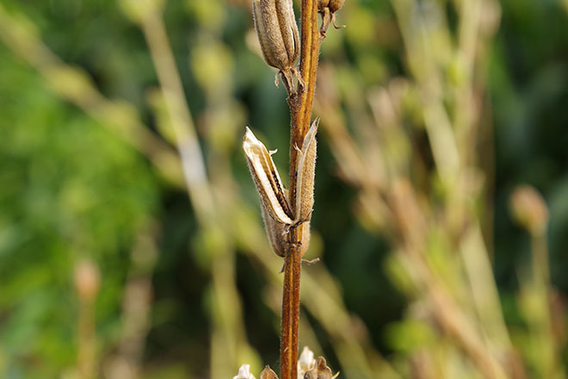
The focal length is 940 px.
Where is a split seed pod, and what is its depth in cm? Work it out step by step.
Location: (279, 194)
Opposite edges: (248, 128), (284, 256)
Span in pixels = sqrt((284 - 248)^2 + (256 - 128)^2) = 133 px
True span: about 2.7 cm
Distance = focal length * true span / span in pixels = 940 * 2.7 / 133 = 19.1 cm
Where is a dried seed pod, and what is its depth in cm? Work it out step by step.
Location: (305, 176)
Opposite edges: (300, 221), (317, 118)
Span in pixels = sqrt((317 - 300)^2 + (221 - 118)^2) = 104 px
True span: about 2.1 cm
Distance = focal length * true span / span in pixels = 940 * 2.1 / 104 = 19.0 cm
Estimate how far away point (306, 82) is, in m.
0.191
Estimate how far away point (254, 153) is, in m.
0.192
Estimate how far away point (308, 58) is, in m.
0.193
